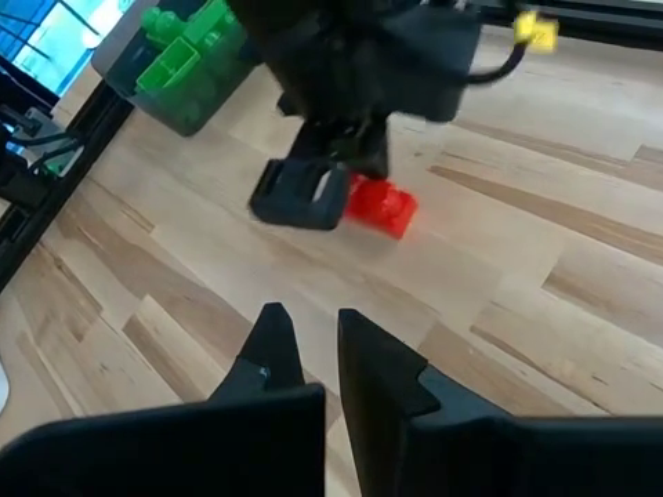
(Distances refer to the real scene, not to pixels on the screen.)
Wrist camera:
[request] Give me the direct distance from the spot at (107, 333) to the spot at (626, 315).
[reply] My estimate is 42.9 centimeters.
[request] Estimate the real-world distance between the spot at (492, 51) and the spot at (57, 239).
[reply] Close to 51.2 centimeters.
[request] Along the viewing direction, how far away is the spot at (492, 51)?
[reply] Depth: 37.4 centimeters.
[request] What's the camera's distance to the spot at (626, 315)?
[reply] I'd estimate 27.1 centimeters.
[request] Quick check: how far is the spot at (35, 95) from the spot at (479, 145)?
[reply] Best guess: 85.1 centimeters.
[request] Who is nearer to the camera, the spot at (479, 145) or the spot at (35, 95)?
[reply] The spot at (479, 145), I think.
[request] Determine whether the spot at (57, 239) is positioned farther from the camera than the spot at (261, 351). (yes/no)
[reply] yes
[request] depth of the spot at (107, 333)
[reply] I'd say 43.3 centimeters.
